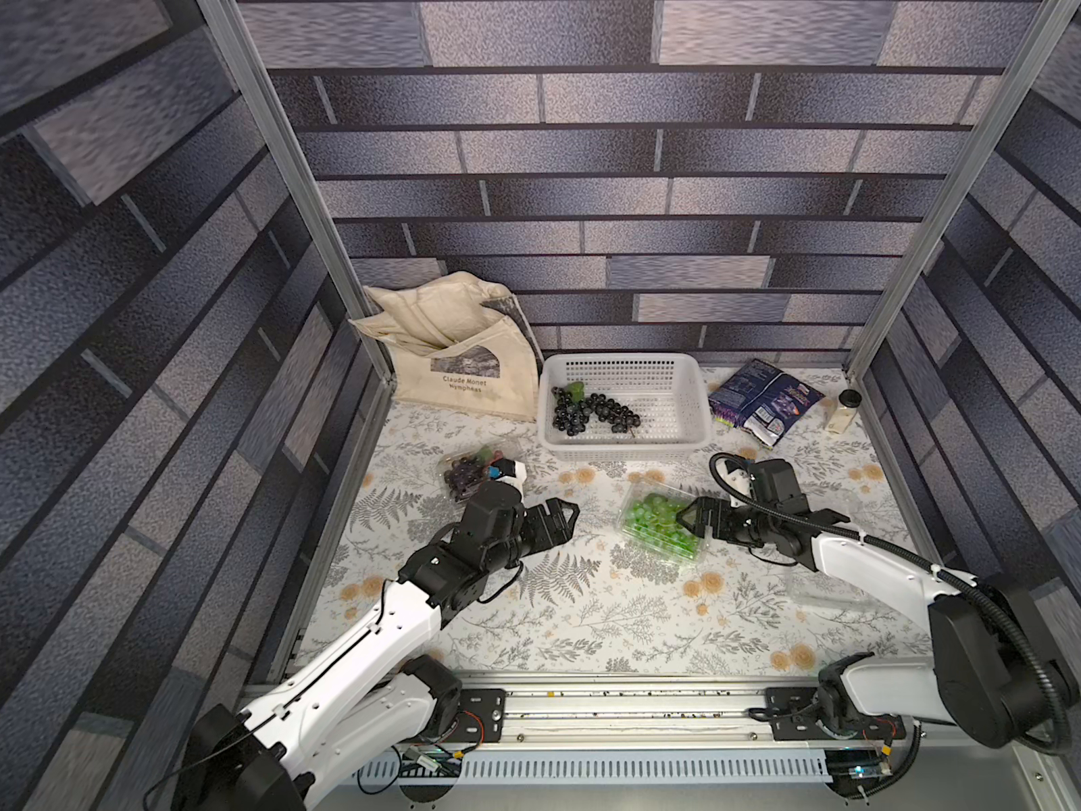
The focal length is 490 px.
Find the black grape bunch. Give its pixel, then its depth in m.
(572, 407), 1.047 m
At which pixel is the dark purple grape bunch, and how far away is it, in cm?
(465, 473), 96.0 cm
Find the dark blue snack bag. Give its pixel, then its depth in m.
(771, 404), 1.107 m
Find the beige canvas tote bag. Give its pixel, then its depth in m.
(480, 357), 1.083 m
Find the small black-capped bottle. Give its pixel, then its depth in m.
(848, 401), 1.043 m
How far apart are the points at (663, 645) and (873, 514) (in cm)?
50.4
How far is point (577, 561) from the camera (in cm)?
91.7
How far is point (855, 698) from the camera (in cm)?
63.5
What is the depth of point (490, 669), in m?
0.804
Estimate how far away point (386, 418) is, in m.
1.148
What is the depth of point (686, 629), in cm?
84.2
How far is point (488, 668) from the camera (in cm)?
80.4
